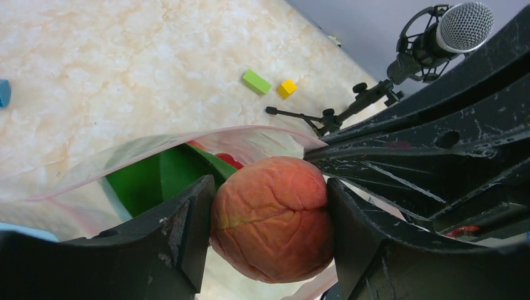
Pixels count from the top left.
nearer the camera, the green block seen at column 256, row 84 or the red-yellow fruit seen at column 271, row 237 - The red-yellow fruit.
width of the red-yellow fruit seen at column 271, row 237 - 5.6 cm.
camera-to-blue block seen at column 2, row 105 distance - 37.0 cm.
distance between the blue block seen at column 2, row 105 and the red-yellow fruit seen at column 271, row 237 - 45.9 cm.
